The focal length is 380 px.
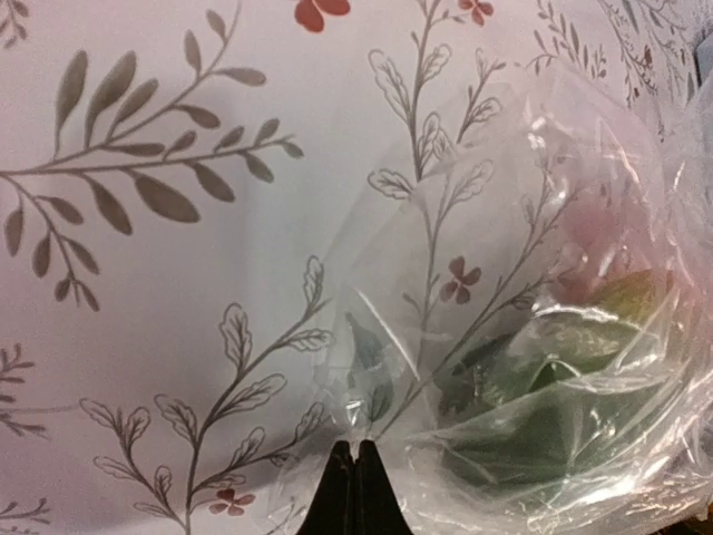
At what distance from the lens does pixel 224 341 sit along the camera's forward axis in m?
0.074

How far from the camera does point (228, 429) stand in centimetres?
8.0

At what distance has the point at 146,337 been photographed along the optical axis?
0.067 metres

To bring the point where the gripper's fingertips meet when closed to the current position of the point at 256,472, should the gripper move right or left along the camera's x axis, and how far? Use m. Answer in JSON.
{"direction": "left", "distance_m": 0.025}

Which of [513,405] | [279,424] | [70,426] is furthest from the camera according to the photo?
[513,405]

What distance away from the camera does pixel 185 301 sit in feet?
0.226

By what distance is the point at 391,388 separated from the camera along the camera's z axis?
98mm

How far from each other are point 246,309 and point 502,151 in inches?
3.05

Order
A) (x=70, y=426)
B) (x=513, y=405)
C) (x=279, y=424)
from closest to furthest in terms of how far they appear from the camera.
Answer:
(x=70, y=426) → (x=279, y=424) → (x=513, y=405)

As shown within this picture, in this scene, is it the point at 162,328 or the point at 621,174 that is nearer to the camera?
the point at 162,328

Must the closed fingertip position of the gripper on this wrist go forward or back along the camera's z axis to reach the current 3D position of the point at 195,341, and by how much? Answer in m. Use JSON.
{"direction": "back", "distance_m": 0.021}

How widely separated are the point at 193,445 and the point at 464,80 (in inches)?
4.33

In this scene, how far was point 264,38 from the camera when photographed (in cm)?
6.3

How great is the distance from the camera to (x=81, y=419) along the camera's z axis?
0.063 meters

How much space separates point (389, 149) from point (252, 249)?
0.119 feet

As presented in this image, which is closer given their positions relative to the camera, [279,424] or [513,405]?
[279,424]

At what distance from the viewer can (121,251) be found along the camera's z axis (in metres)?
0.061

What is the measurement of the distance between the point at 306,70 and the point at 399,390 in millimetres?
82

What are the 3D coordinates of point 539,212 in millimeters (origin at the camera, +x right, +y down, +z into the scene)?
(59, -16, 110)

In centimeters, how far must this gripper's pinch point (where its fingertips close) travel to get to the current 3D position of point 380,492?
2.6

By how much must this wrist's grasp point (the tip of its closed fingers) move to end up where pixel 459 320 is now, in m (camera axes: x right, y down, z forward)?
(0.030, -0.036, 0.011)

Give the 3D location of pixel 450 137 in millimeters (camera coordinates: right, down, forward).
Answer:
(24, -30, 87)

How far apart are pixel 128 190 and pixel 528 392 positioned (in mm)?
133

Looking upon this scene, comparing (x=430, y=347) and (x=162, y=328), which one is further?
(x=430, y=347)

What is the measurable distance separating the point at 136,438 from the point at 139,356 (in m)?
0.022

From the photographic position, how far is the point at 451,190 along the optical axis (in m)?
0.091

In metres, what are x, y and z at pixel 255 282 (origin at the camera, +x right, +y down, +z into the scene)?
(-0.020, 0.004, 0.075)
